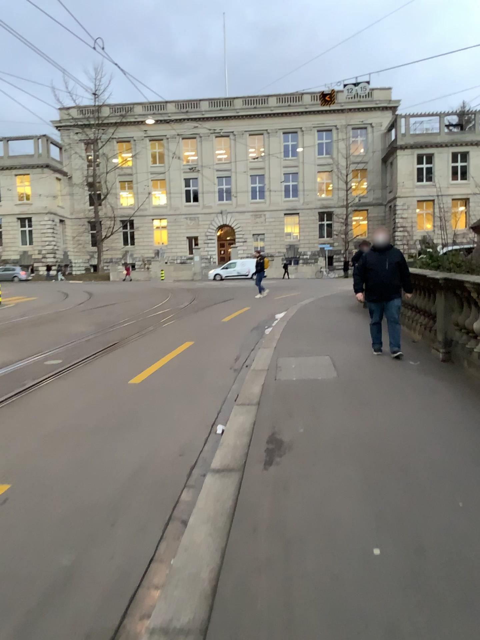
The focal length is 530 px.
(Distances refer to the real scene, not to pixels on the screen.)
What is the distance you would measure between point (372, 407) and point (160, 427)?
1946 mm

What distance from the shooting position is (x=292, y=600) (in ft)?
7.37

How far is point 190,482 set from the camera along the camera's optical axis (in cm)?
375

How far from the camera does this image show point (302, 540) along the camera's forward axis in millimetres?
2691

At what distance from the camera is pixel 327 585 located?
232 cm

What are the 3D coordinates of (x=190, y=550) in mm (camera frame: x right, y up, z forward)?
(-254, -1228, 2742)

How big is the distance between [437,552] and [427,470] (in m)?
0.97

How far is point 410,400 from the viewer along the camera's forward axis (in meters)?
4.99

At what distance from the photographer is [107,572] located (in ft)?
8.73

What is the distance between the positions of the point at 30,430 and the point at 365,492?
3.10 meters

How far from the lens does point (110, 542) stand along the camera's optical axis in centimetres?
294

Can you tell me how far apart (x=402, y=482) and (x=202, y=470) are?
1.47 m

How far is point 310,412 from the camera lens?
475cm

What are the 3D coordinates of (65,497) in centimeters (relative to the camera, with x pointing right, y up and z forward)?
(-115, -122, 351)

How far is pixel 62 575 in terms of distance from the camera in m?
2.64

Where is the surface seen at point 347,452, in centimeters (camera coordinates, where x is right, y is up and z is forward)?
(78, -100, 379)
